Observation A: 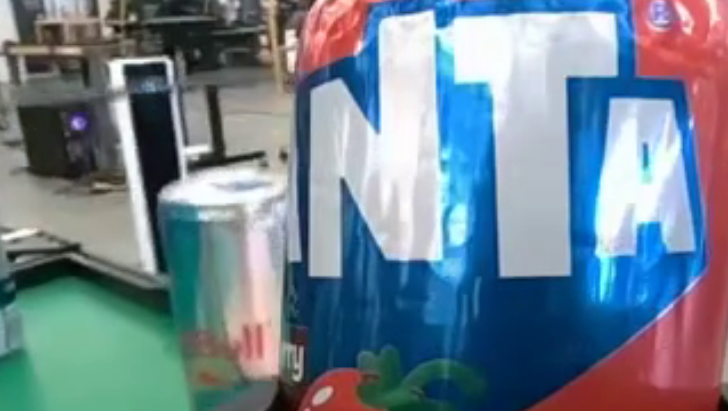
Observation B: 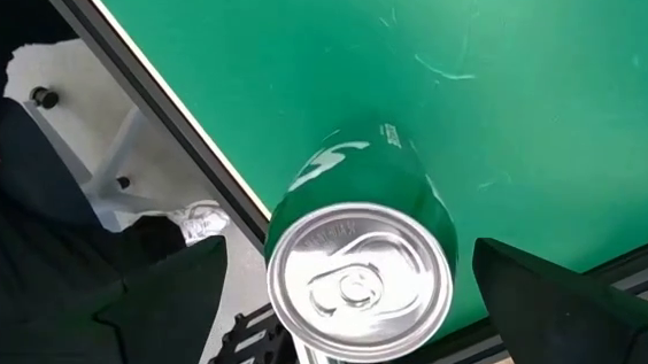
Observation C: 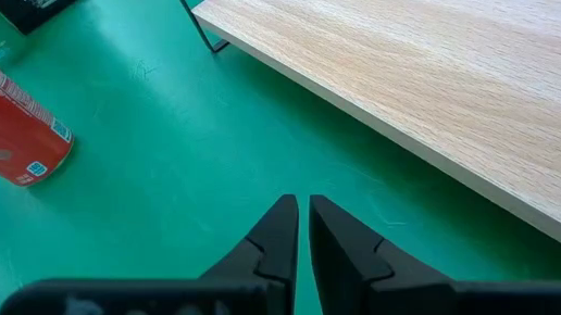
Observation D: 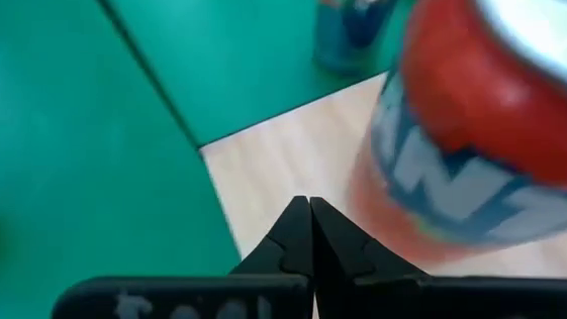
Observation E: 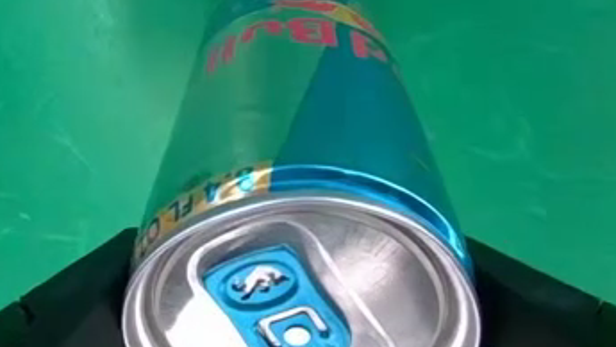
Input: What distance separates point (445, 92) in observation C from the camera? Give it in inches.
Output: 6.4
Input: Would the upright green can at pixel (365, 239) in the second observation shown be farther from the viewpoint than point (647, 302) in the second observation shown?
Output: Yes
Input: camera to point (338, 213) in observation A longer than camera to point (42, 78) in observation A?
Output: No
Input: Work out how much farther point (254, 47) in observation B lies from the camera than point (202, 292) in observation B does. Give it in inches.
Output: 4.9
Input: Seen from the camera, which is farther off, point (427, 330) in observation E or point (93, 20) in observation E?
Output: point (93, 20) in observation E
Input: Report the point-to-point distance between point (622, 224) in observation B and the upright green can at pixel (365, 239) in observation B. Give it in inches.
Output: 7.7
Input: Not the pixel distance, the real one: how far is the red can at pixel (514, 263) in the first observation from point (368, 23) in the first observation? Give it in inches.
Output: 1.3
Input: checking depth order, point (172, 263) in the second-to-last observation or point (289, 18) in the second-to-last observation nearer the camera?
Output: point (172, 263) in the second-to-last observation
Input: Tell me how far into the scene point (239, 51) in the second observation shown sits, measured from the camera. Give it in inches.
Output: 8.4
